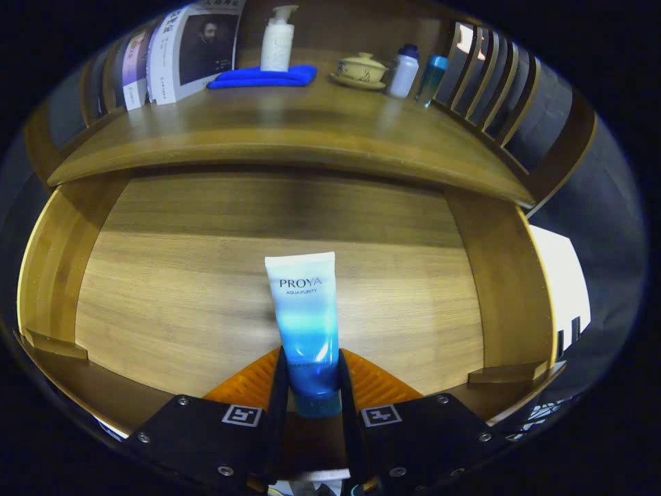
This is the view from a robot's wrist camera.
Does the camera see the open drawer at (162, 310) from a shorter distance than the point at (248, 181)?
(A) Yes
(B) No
A
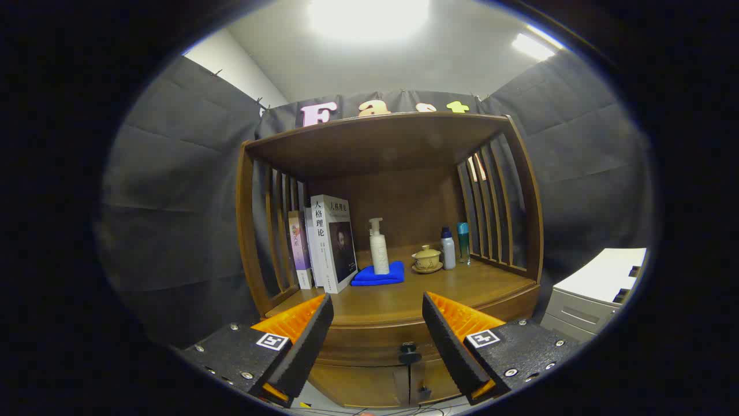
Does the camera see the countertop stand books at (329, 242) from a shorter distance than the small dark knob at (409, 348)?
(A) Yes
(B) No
B
